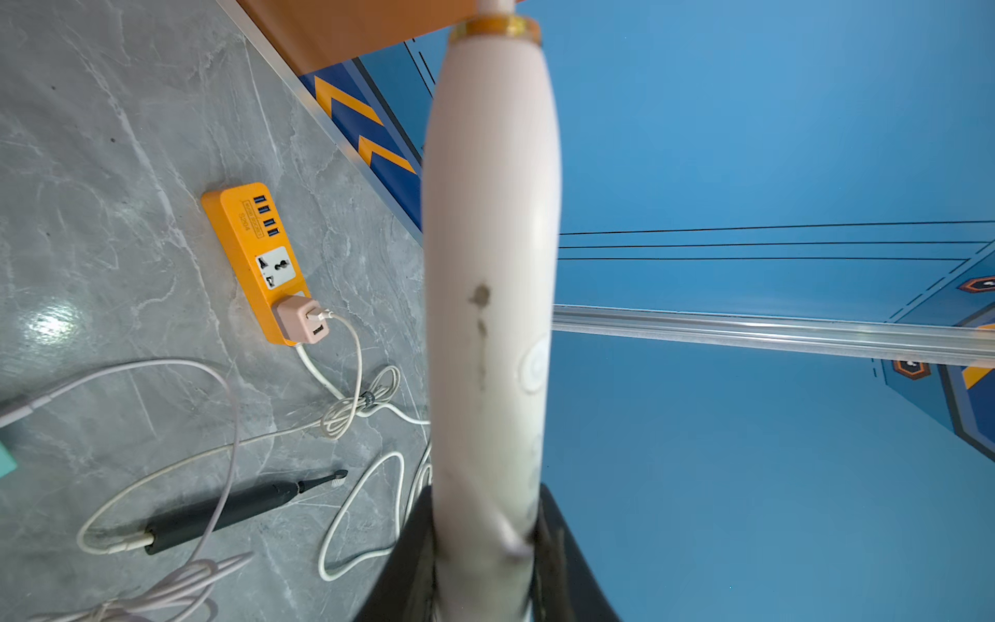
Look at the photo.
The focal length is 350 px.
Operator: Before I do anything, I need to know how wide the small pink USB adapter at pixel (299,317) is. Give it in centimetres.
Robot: ~4.8 cm
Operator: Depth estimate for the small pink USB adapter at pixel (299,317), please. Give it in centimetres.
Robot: ~34.3 cm
